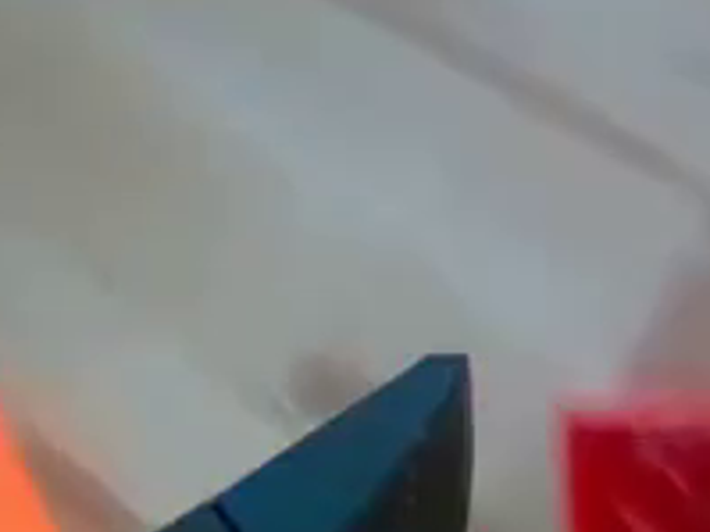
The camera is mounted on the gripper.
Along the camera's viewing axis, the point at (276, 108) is 26.5 cm out.
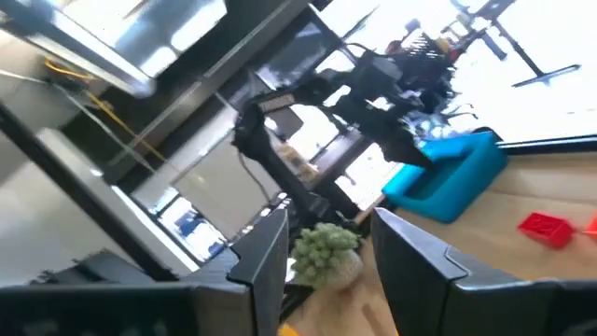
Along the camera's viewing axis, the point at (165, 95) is 326.7 cm out.
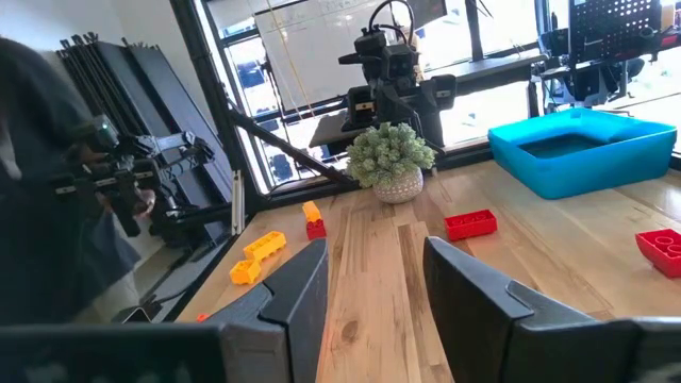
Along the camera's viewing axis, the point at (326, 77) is 313.6 cm out.
